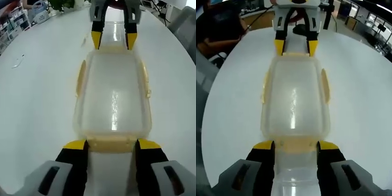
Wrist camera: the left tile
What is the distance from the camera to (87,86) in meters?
0.163

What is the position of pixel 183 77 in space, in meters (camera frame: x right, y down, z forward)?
(0.181, -0.043, 0.148)

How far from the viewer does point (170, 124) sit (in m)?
0.117

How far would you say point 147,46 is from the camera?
202 mm

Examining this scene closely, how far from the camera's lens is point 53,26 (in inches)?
14.80

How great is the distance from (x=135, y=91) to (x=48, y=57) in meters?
0.233

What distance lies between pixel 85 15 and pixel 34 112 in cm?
50.3

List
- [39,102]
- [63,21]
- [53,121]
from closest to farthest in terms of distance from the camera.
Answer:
[53,121], [39,102], [63,21]

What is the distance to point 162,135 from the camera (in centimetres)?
11.3

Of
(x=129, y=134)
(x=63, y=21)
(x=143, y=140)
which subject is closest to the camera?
(x=143, y=140)

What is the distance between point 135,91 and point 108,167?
121 millimetres

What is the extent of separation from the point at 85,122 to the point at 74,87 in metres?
0.066

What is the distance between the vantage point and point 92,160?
0.378ft

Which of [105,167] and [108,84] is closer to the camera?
[105,167]

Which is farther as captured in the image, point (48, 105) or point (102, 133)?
point (48, 105)

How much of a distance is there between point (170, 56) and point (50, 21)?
0.709m

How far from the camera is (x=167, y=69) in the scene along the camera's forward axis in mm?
163

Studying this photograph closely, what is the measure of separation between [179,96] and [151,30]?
260 mm

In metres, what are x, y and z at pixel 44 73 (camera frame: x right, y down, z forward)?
(-0.128, -0.053, 0.201)

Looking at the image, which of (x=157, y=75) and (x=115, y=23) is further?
(x=115, y=23)

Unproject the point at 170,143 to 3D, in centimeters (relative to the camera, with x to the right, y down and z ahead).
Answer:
(10.2, 7.0, 10.5)

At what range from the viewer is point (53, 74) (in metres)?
0.195

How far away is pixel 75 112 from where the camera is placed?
148 mm
